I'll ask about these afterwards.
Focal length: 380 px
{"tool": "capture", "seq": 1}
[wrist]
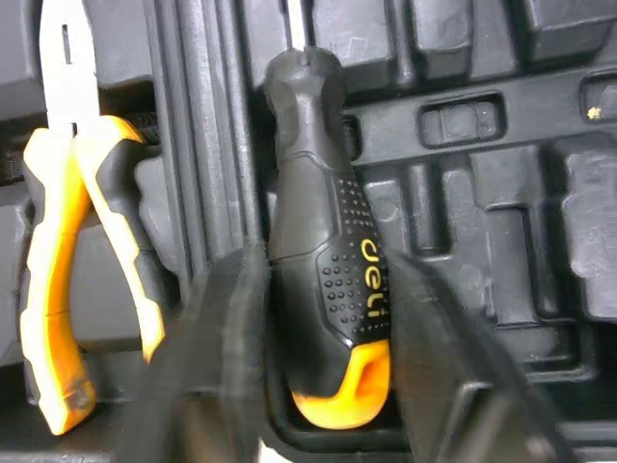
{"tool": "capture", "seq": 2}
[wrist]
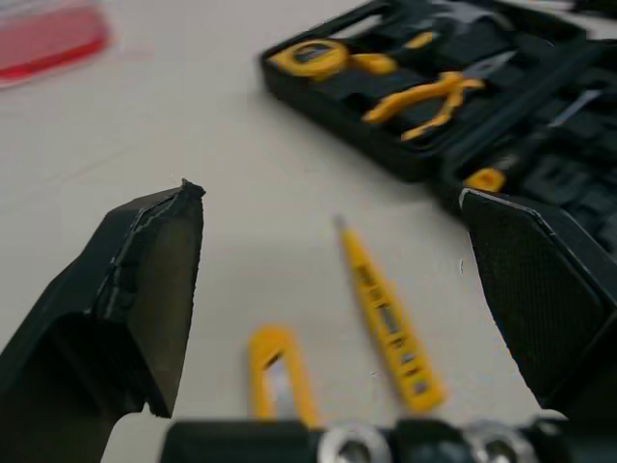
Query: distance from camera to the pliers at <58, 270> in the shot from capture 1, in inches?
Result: Approximately 4.8in
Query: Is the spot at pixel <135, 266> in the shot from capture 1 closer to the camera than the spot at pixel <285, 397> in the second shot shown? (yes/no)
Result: Yes
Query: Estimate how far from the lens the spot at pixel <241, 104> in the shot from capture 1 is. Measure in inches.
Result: Approximately 4.1in
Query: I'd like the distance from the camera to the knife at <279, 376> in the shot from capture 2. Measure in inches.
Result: Approximately 7.7in
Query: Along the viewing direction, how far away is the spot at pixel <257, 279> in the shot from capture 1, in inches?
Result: Approximately 3.0in
